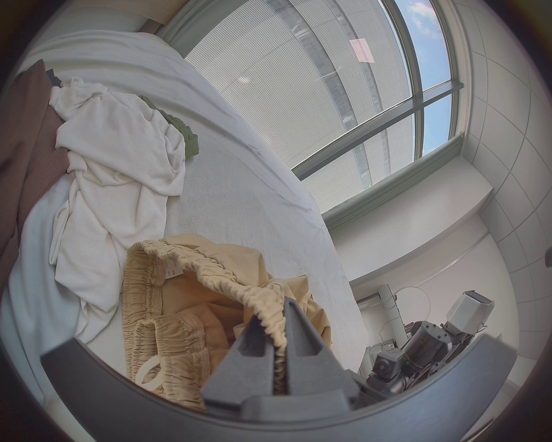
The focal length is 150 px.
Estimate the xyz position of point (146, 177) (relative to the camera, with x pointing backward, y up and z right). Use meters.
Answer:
(-0.128, 0.048, -0.141)

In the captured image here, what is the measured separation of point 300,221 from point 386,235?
169.4 cm

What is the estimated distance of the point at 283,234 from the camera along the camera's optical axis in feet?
1.481

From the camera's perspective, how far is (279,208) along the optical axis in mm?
538

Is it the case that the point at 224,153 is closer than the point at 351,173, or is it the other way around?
the point at 224,153

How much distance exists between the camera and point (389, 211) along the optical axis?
1.735 meters

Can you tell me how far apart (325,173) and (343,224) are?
86.8cm

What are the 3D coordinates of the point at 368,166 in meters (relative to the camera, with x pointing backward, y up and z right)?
(-1.468, 0.616, 1.054)

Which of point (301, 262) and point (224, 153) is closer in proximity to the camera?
point (224, 153)

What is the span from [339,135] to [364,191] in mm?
800

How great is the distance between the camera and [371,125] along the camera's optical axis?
1.115 meters

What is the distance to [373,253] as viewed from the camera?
5.612 ft

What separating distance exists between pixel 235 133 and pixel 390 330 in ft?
9.497

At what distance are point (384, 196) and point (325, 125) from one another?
1.235 metres

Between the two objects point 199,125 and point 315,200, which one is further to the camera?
point 315,200

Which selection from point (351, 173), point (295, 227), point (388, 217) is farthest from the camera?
point (388, 217)

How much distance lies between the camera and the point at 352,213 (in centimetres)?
187.3

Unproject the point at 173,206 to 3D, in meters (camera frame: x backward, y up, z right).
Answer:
(-0.184, 0.021, -0.144)

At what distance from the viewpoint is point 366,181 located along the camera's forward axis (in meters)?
1.637

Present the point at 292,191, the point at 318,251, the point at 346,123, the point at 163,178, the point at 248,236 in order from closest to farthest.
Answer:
1. the point at 163,178
2. the point at 248,236
3. the point at 318,251
4. the point at 292,191
5. the point at 346,123

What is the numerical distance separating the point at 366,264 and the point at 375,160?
1.283 meters

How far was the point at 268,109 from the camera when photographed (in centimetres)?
98.5

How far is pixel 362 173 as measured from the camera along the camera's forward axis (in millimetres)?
1536
